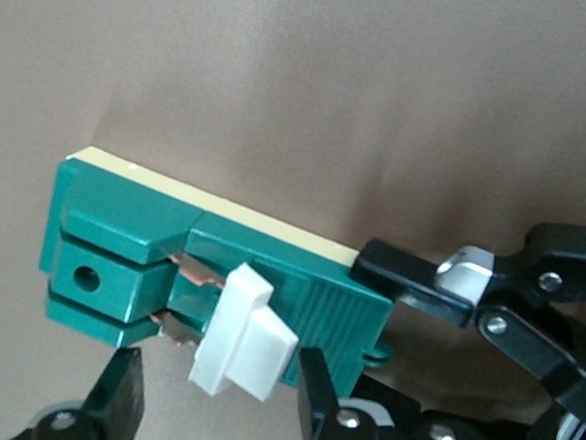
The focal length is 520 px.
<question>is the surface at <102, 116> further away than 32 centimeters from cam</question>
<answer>no</answer>
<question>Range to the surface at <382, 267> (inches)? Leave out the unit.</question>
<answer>6.5</answer>
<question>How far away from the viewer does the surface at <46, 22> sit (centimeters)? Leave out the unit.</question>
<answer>17.3</answer>
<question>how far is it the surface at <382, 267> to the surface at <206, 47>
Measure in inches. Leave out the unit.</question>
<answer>3.6</answer>
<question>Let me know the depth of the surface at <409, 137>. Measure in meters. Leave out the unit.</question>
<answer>0.170</answer>
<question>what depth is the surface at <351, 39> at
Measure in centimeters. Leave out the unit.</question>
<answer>16.2</answer>
